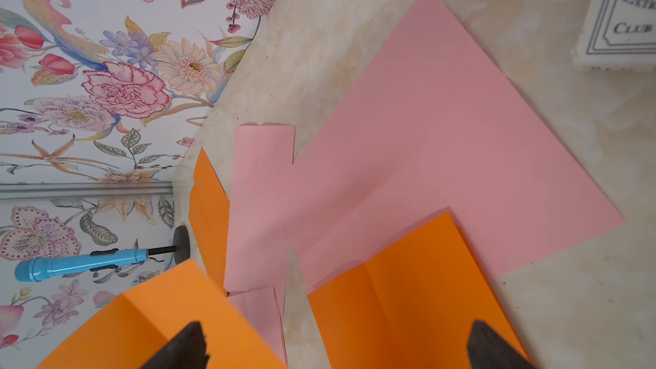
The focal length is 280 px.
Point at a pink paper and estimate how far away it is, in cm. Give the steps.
Position in the image: (261, 144)
Edges: (254, 288), (265, 125)
Size in the image = sqrt((265 - 254)**2 + (288 - 125)**2) = 163 px
Real size ~ 24.9 cm
Distance = focal length * real size / size in the image = 280 * 24.9 / 163 = 42.8 cm
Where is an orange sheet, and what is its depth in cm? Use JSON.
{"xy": [397, 312], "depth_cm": 25.3}
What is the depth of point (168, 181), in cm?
90.6
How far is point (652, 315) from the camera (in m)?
0.14
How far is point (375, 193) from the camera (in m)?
0.28
